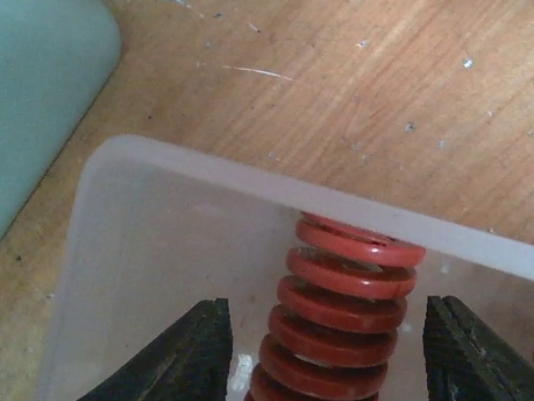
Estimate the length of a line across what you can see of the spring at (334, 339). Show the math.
Actual size: about 2.7 cm
Edge pixels: (269, 319), (389, 356)
Apparent size = sqrt((389 - 269)^2 + (356 - 319)^2) = 126 px
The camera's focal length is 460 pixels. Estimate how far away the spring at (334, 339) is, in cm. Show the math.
Depth = focal length * actual size / apparent size = 460 * 2.7 / 126 = 9.9 cm
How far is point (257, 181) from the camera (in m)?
0.14
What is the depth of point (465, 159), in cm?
11.5
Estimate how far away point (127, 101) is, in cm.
15.6
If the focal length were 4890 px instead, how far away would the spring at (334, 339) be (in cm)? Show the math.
Depth = focal length * actual size / apparent size = 4890 * 2.7 / 126 = 104.8 cm
